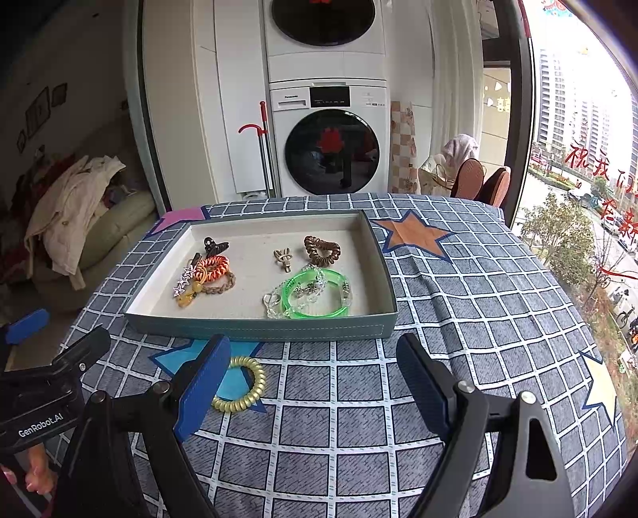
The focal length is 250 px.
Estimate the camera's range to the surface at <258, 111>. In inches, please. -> 40.9
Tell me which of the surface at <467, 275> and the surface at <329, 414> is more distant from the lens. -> surface at <467, 275>
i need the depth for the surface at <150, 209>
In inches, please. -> 39.1
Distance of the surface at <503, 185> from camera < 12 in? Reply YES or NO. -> NO
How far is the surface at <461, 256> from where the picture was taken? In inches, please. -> 12.3
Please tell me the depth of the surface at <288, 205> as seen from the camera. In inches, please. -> 18.4
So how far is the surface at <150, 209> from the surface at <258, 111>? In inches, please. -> 29.0
